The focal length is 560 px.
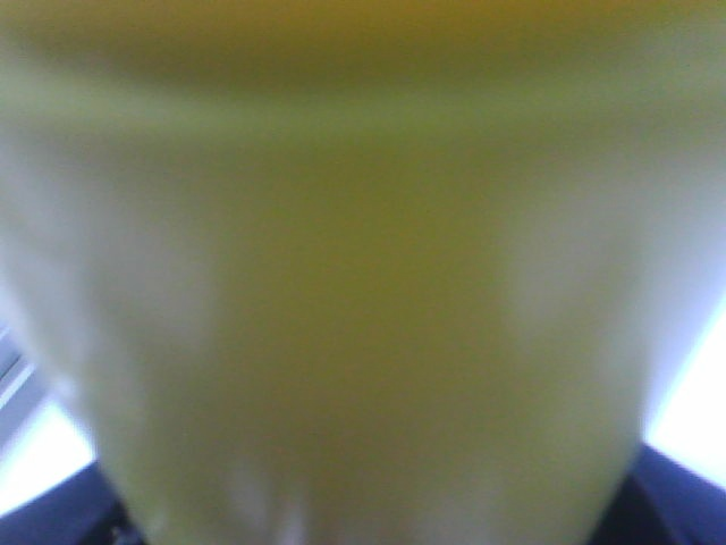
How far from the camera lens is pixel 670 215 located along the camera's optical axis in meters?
0.11

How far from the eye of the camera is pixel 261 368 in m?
0.08

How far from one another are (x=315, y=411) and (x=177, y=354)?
24 mm

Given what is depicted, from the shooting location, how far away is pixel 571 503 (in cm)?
9.0

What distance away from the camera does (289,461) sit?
8.1cm

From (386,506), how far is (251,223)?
4.7 centimetres

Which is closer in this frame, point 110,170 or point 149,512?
point 149,512

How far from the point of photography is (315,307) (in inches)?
3.27

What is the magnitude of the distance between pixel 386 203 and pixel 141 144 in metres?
0.06

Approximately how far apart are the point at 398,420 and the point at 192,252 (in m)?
0.04

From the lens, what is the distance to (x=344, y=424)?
0.08 m

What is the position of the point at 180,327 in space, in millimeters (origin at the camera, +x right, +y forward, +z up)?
(-28, 88, -11)

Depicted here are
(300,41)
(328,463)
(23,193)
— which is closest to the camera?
(328,463)

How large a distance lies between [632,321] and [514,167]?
36 millimetres

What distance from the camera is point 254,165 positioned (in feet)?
0.31

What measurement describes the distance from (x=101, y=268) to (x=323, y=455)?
0.182 ft

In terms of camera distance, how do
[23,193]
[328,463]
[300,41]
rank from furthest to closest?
[23,193]
[300,41]
[328,463]

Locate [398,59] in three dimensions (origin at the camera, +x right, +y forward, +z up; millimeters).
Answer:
(7, 101, 36)

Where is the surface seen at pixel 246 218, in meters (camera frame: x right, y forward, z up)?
(-0.018, 0.089, 0.007)

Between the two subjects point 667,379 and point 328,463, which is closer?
point 328,463

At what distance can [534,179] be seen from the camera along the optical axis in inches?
3.69

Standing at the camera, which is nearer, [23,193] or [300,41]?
[300,41]

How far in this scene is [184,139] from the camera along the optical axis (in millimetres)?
107
